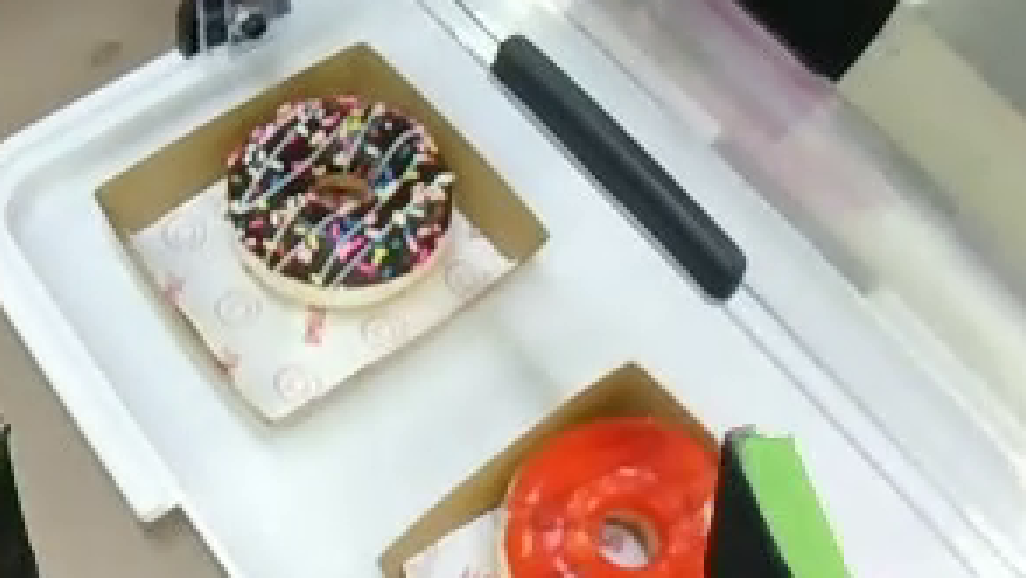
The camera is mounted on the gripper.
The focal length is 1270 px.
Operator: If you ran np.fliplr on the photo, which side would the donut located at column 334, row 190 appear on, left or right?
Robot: Right.
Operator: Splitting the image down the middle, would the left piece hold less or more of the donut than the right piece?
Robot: More.
